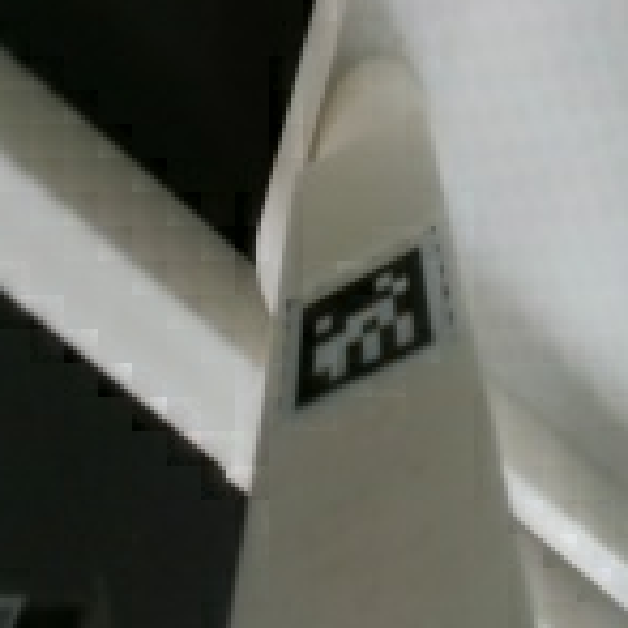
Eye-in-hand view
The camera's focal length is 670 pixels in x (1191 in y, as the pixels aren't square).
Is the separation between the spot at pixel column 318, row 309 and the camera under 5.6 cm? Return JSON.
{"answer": false}
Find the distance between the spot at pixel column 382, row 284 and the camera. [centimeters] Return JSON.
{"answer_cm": 10.5}
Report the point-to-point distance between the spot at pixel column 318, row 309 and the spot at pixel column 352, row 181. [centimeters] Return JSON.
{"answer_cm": 3.0}
